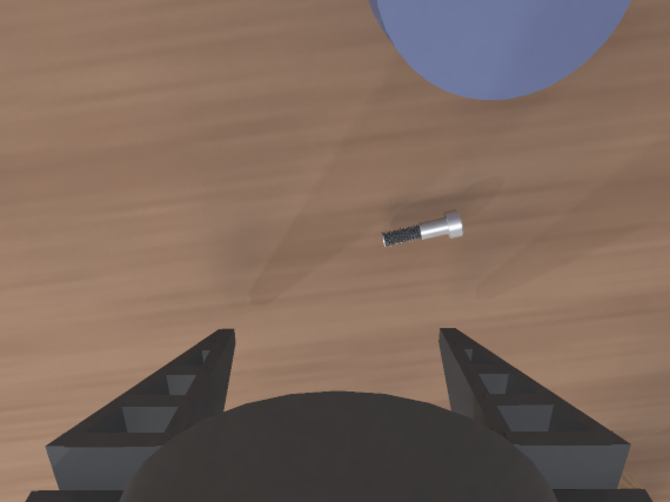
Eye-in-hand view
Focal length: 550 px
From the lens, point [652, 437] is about 16.2 centimeters away.
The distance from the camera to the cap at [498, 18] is 8.1 centimeters.
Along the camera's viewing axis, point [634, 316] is 14.1 centimeters out.
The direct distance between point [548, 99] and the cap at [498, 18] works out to 3.9 centimeters.
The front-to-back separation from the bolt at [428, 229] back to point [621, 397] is 3.2 centimeters.
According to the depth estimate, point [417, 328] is 14.2 centimeters from the camera.
